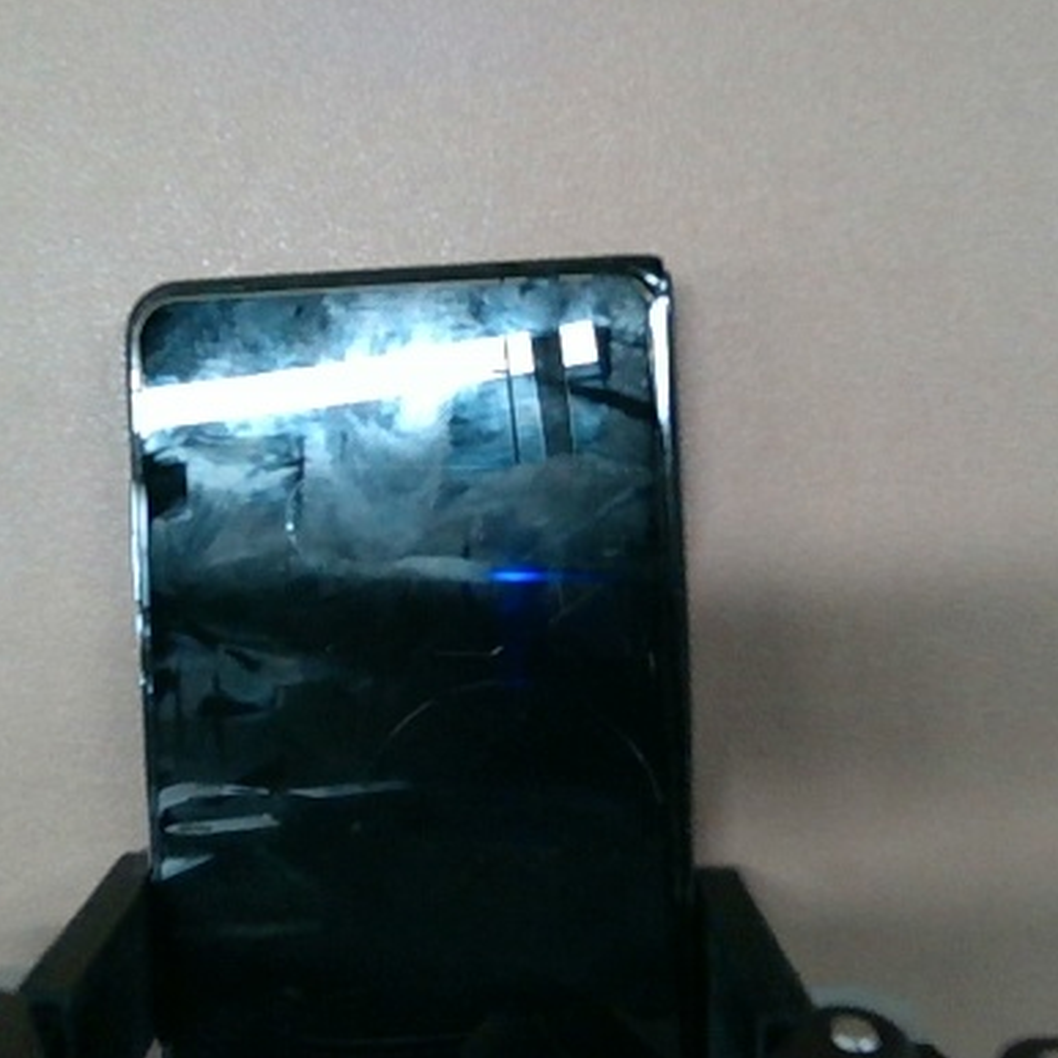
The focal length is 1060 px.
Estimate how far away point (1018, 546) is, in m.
0.145
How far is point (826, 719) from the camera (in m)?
0.146
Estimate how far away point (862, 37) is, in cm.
14.4
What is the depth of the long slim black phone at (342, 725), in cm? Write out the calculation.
Physical size: about 7.0 cm
Edge pixels: (148, 734), (685, 710)
Size in the image = sqrt((685 - 148)^2 + (734 - 710)^2) = 538 px
Depth = focal length * physical size / size in the image = 1060 * 7.0 / 538 = 13.8 cm
